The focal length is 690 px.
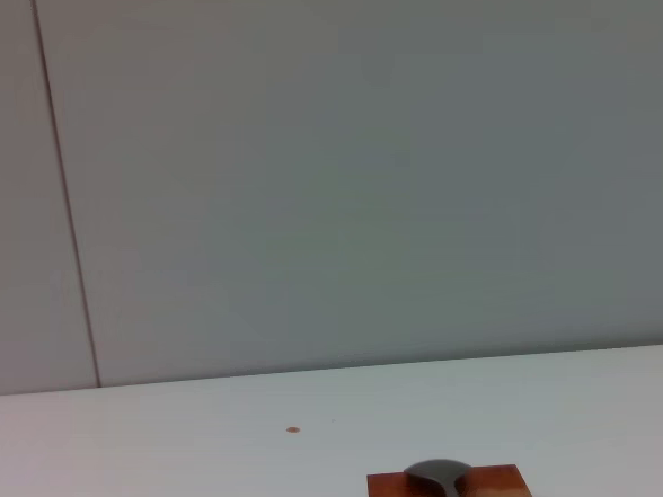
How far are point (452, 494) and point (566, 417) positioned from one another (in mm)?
141

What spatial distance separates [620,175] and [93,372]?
367 mm

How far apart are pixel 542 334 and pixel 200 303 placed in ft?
0.755

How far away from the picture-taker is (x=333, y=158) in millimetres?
428

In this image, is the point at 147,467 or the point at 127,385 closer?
the point at 147,467

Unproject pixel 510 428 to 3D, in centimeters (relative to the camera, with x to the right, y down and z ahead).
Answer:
(9.1, 9.3, 35.3)

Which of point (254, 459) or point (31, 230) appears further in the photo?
point (31, 230)

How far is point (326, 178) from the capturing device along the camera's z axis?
43.2 cm

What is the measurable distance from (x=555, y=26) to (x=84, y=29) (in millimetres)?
275

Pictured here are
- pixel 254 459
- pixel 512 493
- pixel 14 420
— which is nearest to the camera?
pixel 512 493

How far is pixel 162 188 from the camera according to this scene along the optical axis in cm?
43.0

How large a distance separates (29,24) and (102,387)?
0.234m

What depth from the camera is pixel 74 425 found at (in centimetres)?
40.8

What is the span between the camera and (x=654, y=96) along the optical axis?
1.396 ft

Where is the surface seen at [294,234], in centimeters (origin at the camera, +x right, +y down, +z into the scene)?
(-2.4, -0.9, 44.1)

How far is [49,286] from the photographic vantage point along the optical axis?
0.446 metres

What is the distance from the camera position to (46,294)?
44.8 cm

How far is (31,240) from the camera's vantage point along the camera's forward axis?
43.8cm

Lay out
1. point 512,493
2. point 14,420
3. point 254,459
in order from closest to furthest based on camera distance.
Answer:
1. point 512,493
2. point 254,459
3. point 14,420

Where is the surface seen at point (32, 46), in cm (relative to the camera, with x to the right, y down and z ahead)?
(-17.2, -11.7, 40.1)

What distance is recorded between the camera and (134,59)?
408 millimetres

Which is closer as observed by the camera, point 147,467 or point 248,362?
point 147,467

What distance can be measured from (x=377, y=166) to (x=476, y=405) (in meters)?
0.156
